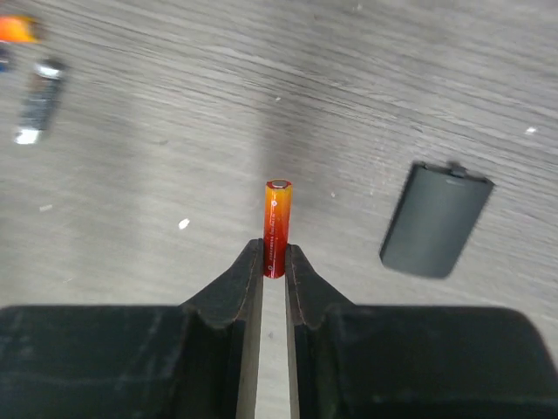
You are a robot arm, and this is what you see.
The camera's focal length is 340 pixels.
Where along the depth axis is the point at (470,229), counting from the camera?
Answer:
16.6 cm
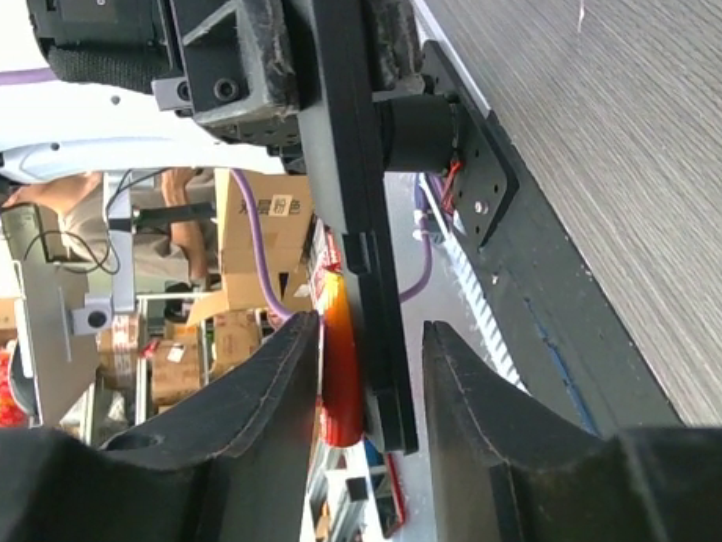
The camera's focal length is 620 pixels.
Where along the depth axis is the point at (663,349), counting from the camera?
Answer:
29.2 cm
